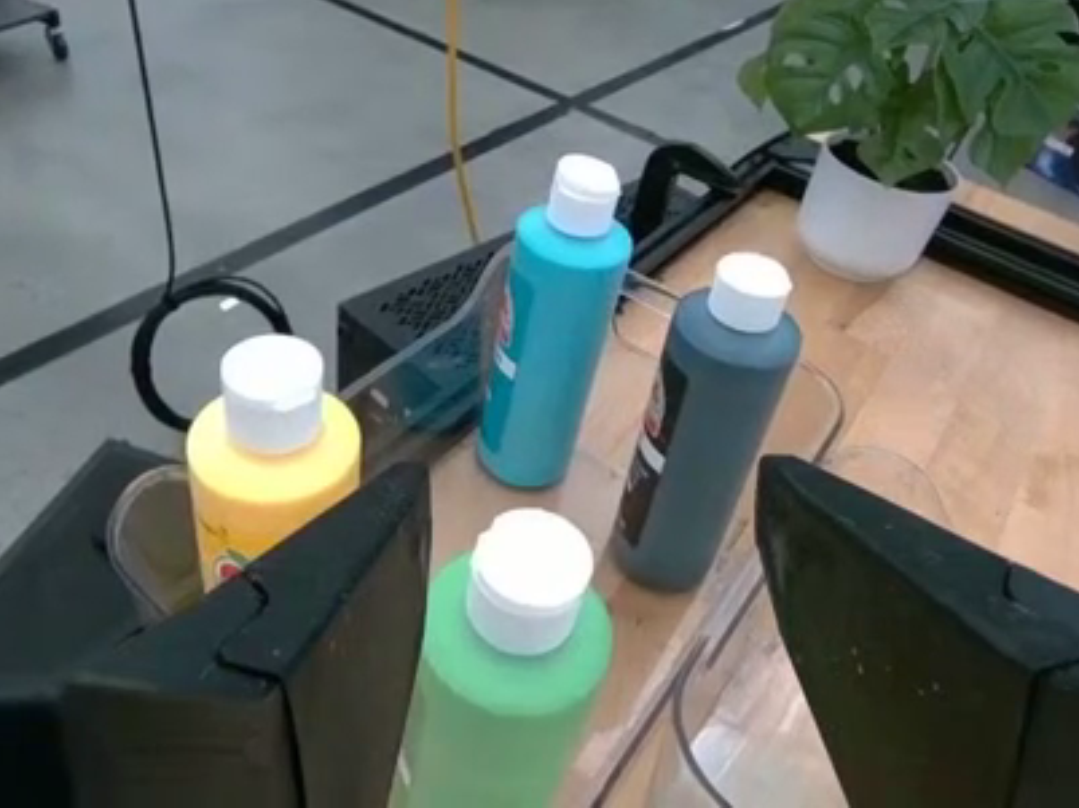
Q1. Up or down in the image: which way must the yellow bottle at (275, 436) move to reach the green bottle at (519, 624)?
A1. Down

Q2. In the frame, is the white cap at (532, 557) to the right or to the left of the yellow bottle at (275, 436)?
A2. Right

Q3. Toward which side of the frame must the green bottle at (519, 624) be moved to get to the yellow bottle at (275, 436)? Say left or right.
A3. Left

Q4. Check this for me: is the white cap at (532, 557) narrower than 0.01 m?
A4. No

